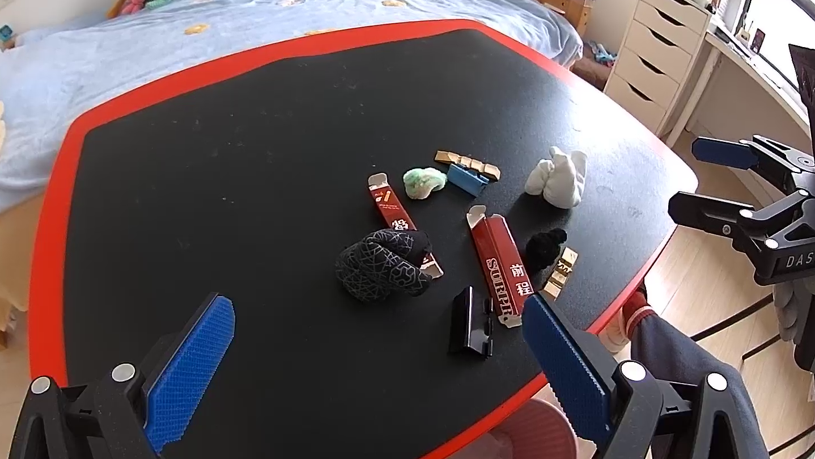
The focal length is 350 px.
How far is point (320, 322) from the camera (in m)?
0.203
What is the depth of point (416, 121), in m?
0.348
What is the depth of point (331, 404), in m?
0.169
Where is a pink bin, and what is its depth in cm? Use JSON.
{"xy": [542, 437], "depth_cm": 40.2}
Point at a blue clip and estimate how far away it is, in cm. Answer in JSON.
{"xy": [470, 181], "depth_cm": 27.8}
